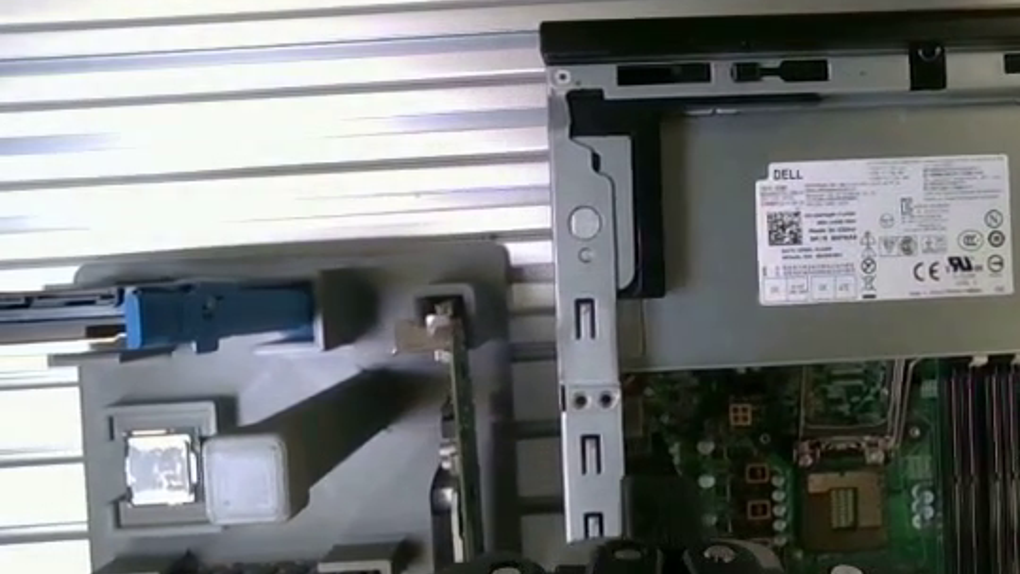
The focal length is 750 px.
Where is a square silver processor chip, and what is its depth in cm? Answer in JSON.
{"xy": [161, 459], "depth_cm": 36.1}
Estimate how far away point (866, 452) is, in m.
0.365
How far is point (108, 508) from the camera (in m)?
0.366
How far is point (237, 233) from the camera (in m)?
0.379
